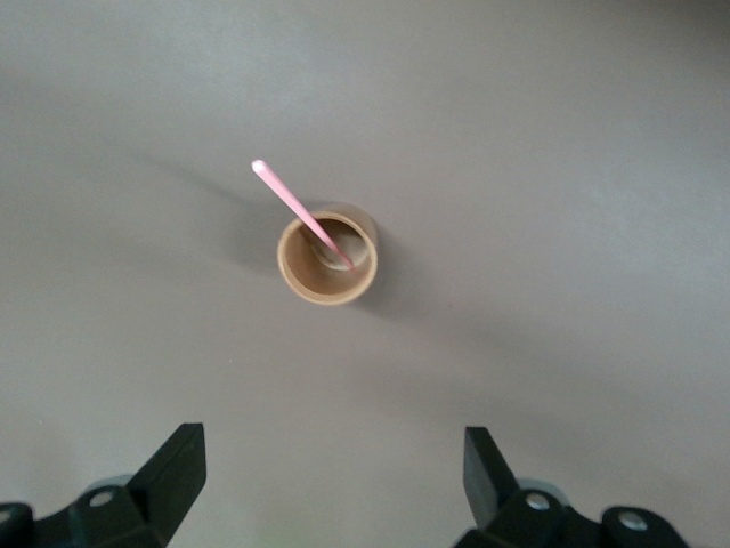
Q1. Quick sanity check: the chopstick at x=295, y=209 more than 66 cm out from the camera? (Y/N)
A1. N

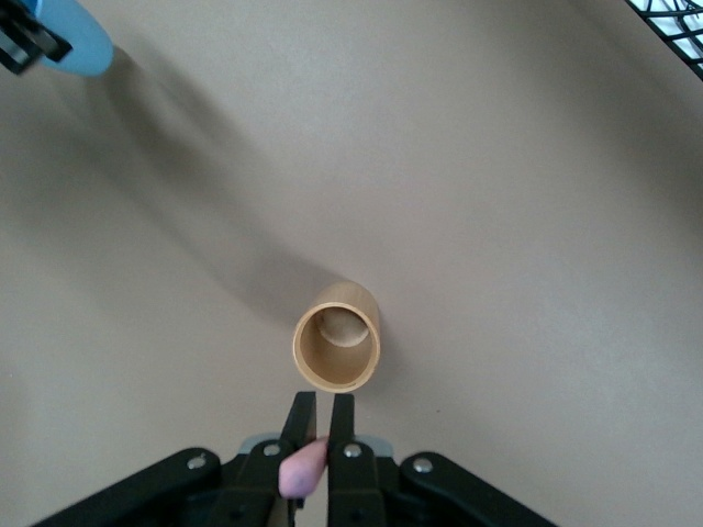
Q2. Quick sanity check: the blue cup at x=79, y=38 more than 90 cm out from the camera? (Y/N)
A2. N

